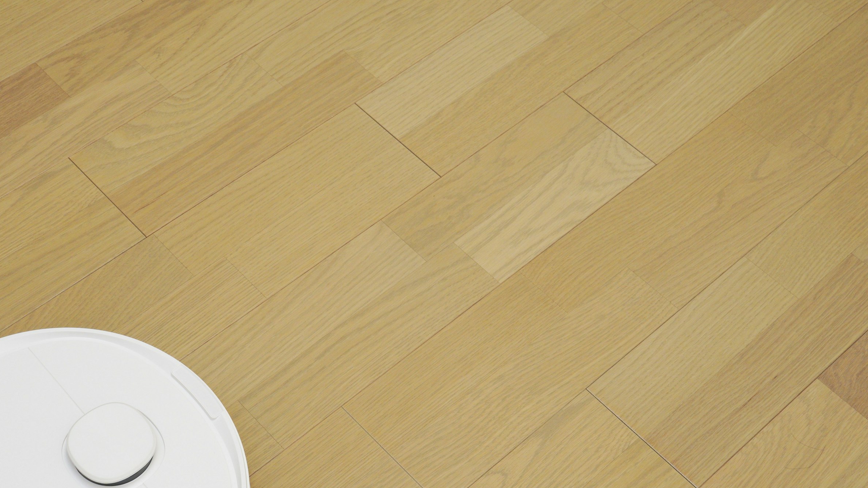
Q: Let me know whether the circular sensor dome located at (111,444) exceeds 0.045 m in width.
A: yes
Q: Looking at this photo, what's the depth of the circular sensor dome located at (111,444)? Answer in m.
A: 1.29 m
